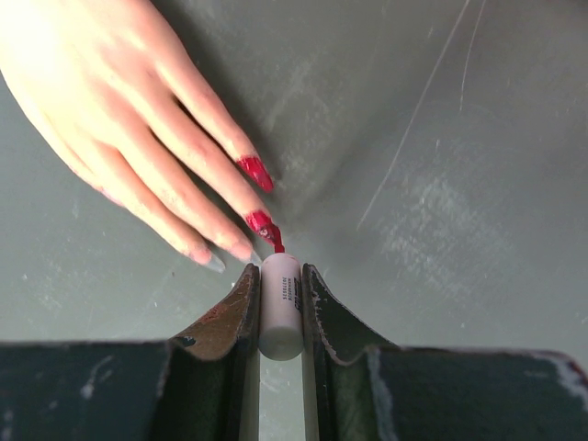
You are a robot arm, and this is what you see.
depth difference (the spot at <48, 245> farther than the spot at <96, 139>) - 65mm.
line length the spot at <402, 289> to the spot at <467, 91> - 101mm.
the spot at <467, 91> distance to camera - 157mm.
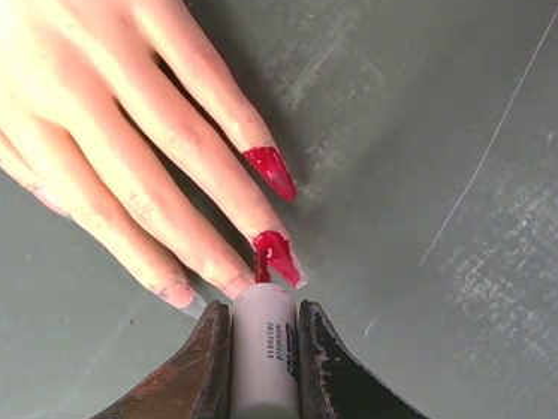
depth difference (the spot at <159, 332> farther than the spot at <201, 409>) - 139mm.
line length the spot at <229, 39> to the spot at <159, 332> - 110mm.
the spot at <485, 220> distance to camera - 186mm.
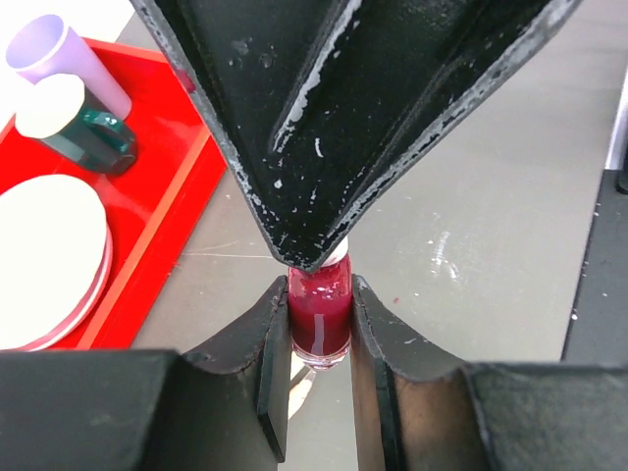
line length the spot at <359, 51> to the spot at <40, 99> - 492mm.
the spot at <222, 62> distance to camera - 67mm.
